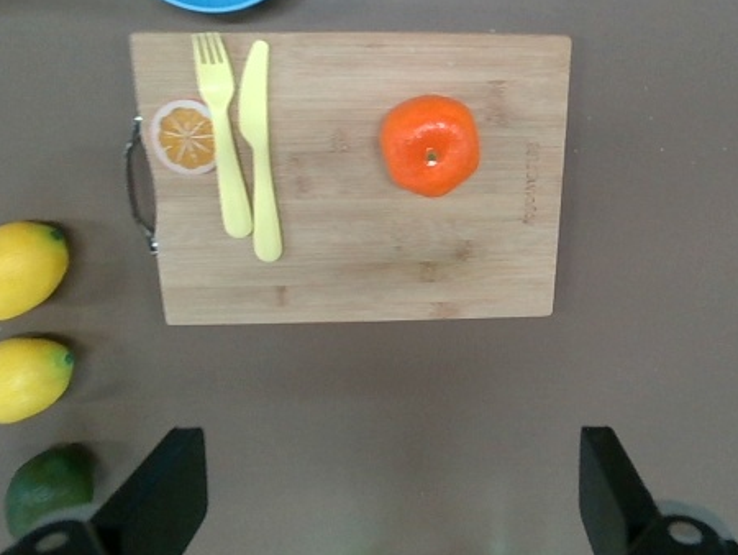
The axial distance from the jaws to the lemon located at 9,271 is 30cm.
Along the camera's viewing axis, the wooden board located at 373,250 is 52cm out.
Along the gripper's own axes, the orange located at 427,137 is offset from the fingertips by 0cm to the right, 8cm up and 29cm forward.
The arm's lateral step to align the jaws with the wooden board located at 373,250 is 4cm to the left.
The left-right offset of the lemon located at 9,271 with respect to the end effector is 30cm to the left.
